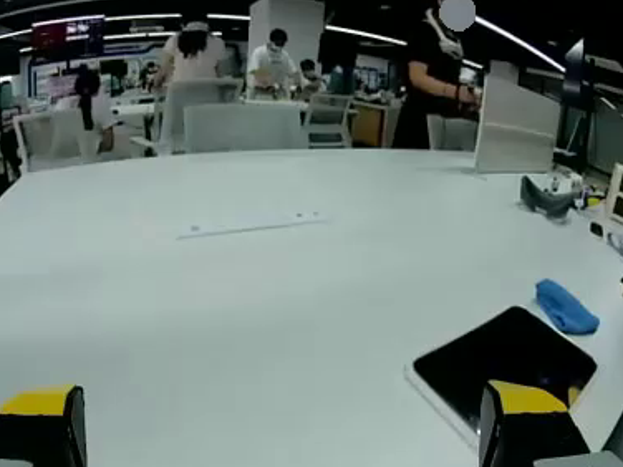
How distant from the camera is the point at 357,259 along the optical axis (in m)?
0.554

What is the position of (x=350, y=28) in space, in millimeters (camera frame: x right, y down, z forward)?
(642, -3022, 4554)

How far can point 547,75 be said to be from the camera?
429.5cm

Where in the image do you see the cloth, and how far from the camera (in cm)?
[565, 305], 41.3 cm

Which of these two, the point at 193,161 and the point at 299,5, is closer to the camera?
the point at 193,161

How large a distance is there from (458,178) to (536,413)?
3.828ft

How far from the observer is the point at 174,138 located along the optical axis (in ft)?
5.181

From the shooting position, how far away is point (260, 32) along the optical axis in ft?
13.898

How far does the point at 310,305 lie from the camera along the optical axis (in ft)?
1.410

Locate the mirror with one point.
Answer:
(502, 360)

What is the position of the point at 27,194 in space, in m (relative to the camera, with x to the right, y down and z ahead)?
(-0.852, -0.131, 0.802)

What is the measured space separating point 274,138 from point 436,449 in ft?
4.007

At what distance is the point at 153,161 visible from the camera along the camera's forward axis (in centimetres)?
113.1

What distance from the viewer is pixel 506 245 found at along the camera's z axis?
2.114 feet

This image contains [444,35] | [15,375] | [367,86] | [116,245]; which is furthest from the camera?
[367,86]

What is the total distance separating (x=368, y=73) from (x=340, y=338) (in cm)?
520.8

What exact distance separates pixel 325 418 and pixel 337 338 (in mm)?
111

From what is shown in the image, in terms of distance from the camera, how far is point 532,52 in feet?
13.698

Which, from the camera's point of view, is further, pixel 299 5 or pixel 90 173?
pixel 299 5
